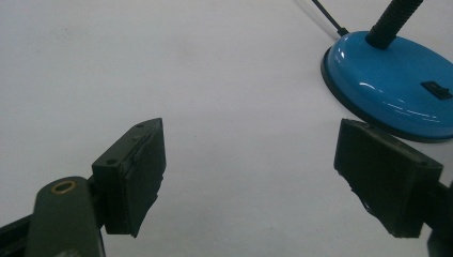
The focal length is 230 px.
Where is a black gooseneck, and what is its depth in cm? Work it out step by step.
Location: (391, 21)
Edge pixels: (383, 13), (401, 26)
Apparent size = √((401 − 383)² + (26 − 13)²) = 22 px
Physical size ≈ 2.1 cm
Distance = focal length × physical size / apparent size = 230 × 2.1 / 22 = 22.0 cm
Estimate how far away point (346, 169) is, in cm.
9.1
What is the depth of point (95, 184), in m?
0.065
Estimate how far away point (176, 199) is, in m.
0.137
